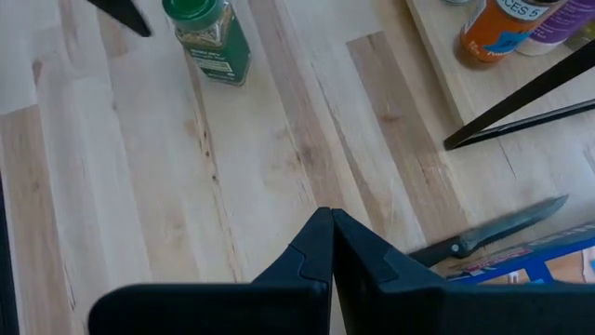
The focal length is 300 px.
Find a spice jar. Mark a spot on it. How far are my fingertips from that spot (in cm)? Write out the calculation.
Where the fingertips would meet: at (332, 220), depth: about 10.9 cm
Spice jar: at (209, 33), depth: about 24.6 cm
Forward = object depth - fingertip depth = 24.6 - 10.9 = 13.7 cm
Right of the fingertips: about -8.8 cm
Down from the fingertips: about -12.9 cm
Straight-line distance = sqrt(forward^2 + right^2 + down^2) = sqrt(13.7^2 + (-8.8)^2 + (-12.9)^2) = 20.8 cm
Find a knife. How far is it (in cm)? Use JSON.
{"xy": [457, 247], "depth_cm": 27.3}
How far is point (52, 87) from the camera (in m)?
0.34
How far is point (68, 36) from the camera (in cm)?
35.6
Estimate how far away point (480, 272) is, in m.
0.23
